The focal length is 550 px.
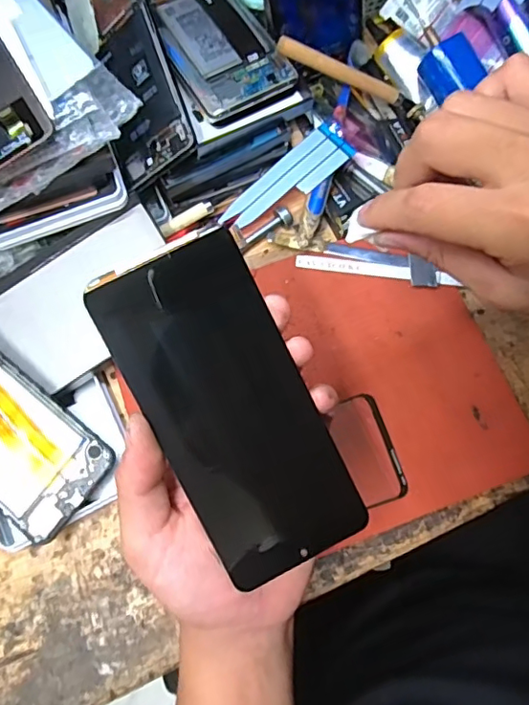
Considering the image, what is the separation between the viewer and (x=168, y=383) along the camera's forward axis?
24.5cm

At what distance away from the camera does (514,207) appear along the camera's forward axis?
21.0 cm

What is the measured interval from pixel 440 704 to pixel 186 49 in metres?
0.447

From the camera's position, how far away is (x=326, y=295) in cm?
40.4

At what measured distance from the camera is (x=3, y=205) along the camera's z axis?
323 millimetres

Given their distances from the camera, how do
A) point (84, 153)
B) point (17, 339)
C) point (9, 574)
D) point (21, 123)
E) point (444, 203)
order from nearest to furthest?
point (444, 203) → point (21, 123) → point (84, 153) → point (9, 574) → point (17, 339)

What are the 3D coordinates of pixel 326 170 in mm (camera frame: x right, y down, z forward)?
(46, -135, 402)

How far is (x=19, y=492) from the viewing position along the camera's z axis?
349 mm

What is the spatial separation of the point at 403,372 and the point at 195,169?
0.681 feet

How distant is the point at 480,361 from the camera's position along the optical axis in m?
0.383

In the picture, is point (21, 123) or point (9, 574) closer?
point (21, 123)

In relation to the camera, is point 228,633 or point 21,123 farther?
point 21,123

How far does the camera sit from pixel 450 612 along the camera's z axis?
1.389 ft

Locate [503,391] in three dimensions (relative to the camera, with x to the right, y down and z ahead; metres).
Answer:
(0.164, 0.027, 0.379)

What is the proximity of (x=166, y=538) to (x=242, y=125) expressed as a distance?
28.6 cm

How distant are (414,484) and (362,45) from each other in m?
0.331

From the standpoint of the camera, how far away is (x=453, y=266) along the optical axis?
259mm

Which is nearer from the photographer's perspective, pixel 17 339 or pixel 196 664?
pixel 196 664

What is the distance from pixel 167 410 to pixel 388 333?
203 mm

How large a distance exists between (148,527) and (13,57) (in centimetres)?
27.3

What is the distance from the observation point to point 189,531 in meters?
0.252

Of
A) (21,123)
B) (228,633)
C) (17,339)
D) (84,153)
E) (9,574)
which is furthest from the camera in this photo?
(17,339)

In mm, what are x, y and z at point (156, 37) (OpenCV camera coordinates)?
(-73, -214, 363)
